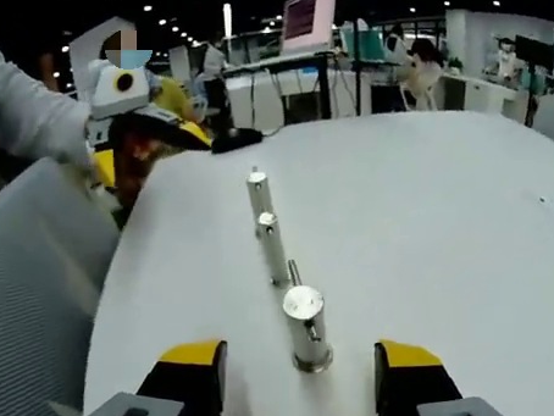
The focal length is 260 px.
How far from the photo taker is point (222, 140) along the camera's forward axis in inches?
19.67

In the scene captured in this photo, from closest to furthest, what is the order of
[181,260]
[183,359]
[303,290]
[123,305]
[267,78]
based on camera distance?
1. [183,359]
2. [303,290]
3. [123,305]
4. [181,260]
5. [267,78]

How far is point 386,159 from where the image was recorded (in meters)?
0.38

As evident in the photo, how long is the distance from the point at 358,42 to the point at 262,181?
70.57 inches

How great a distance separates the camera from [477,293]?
154 millimetres

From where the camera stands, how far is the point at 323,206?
11.40 inches

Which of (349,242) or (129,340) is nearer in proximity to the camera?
(129,340)

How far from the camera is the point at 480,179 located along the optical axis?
0.30 m

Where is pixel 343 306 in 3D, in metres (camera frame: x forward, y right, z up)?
(0.175, 0.048, -0.072)

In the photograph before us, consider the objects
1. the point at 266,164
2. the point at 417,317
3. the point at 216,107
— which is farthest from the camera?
the point at 216,107

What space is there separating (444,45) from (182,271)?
6.22m

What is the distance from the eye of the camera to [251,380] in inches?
5.38

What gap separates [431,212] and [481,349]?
6.56 inches

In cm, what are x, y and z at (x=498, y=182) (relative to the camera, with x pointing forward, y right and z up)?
(28.6, 33.5, 4.9)

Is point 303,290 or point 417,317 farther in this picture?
point 417,317

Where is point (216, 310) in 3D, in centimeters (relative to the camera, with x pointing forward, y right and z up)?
(18.9, -4.9, -8.0)

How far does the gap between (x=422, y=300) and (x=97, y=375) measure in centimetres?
26.9

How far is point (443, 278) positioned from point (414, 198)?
0.421 feet

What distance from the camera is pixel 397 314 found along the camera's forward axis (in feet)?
0.52

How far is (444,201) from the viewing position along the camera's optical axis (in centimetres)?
26.4

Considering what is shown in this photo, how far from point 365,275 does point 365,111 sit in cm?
212.6

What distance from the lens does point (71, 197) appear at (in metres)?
0.26

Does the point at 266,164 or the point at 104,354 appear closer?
the point at 104,354
